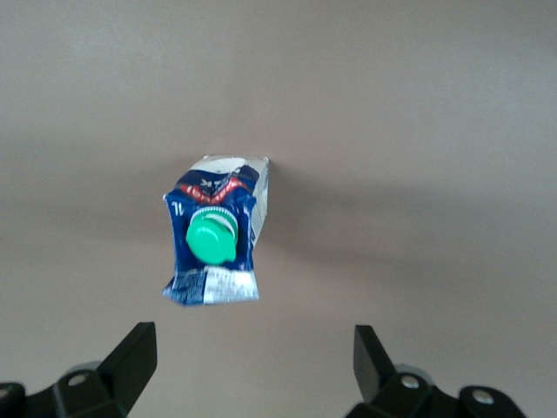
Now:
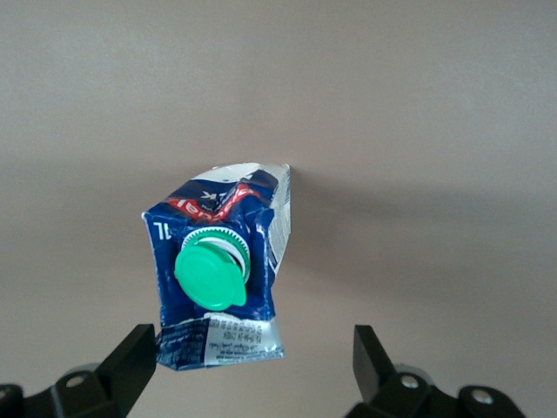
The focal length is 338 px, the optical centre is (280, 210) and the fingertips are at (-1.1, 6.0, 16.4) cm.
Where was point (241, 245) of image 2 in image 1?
[233, 221]
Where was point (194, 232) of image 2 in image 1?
[200, 211]
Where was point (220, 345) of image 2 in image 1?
[215, 289]
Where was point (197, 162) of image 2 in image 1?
[191, 152]
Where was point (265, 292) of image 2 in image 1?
[247, 253]
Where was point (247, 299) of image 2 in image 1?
[236, 256]
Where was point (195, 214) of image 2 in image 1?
[199, 198]
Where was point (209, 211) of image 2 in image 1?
[208, 195]
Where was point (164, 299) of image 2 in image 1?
[178, 256]
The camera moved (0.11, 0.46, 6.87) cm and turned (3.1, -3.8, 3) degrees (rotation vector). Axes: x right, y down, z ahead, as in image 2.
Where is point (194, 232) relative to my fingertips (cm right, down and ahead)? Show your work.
Same point in image 1: (200, 211)
Lens distortion: small
With the camera's turn undone = (200, 211) rotated by (-3.1, 3.8, -3) degrees = (224, 233)
Disparity in x = 224 - 194 = 30 px
Pixels from centre = 224 - 280 = -56 px
Depth = (focal length * move right - pixels from centre * move ahead) / disparity = (338 * 0.11 - (-56) * 6.87) / 30 = (37.18 - (-384.72)) / 30 = 421.9 / 30 = 14.1 cm
Right of the camera = (x - centre x) * depth / focal length = (194 - 280) * 14.1 / 338 = -3.6 cm
Down from the camera = (y - centre y) * depth / focal length = (232 - 210) * 14.1 / 338 = 0.9 cm
Offset = (right, down, depth) - fingertips = (-3.6, 0.9, 14.1) - (-1.1, 6.0, 16.4) = (-2.5, -5.1, -2.3) cm
Between the fingers? no
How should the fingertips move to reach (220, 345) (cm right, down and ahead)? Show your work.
Same point in image 1: (215, 289)
Lens distortion: small
With the camera's turn undone = (215, 289) rotated by (-3.1, 3.8, -3) degrees = (242, 310)
Disparity in y = 310 - 345 = -35 px
Pixels from centre = 310 - 210 = 100 px
Depth = (focal length * move down - pixels from centre * move ahead) / disparity = (338 * 0.46 - 100 * 6.87) / (-35) = (155.48 - 687) / (-35) = -531.52 / (-35) = 15.2 cm
Right of the camera = (x - centre x) * depth / focal length = (220 - 280) * 15.2 / 338 = -2.7 cm
Down from the camera = (y - centre y) * depth / focal length = (345 - 210) * 15.2 / 338 = 6.1 cm
Offset = (right, down, depth) - fingertips = (-2.7, 6.1, 15.2) - (-1.1, 6.0, 16.4) = (-1.6, 0.1, -1.2) cm
Between the fingers? yes
